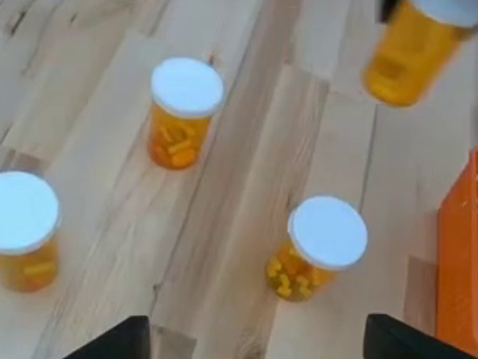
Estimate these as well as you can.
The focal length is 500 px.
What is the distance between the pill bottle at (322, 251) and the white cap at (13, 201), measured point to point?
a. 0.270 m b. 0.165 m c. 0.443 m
b
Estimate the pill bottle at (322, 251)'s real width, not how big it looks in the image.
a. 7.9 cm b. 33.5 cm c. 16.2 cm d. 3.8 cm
d
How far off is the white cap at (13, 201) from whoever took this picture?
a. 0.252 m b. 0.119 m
a
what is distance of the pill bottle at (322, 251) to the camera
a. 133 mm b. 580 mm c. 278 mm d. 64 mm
c
